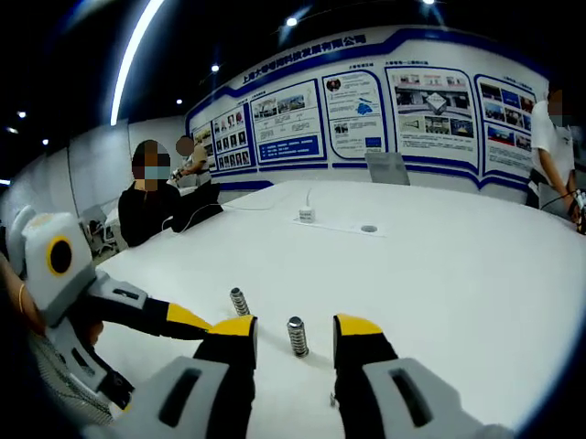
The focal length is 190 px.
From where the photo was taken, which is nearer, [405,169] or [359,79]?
[405,169]

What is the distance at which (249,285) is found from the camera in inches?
11.91

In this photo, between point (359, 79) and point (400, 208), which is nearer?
point (400, 208)

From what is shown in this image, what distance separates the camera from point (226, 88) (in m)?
2.63

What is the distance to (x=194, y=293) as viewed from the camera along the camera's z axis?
0.29 meters

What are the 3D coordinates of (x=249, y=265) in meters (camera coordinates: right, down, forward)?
(-0.090, 0.076, 0.358)

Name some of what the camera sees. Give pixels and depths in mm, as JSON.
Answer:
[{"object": "upright pin", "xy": [298, 341], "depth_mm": 164}]

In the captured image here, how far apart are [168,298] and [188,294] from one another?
41 millimetres

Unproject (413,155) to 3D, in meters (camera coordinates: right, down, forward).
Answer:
(1.225, -0.747, 1.649)

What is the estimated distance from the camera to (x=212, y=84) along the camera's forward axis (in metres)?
2.77

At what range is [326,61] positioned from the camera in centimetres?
165.8

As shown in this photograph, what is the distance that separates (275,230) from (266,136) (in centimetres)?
253.6

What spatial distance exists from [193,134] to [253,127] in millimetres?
2121

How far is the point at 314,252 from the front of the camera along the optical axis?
0.38 metres

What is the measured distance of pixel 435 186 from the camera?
163.3 cm

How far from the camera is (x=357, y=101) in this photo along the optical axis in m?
1.72

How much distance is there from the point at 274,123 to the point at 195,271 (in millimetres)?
2618
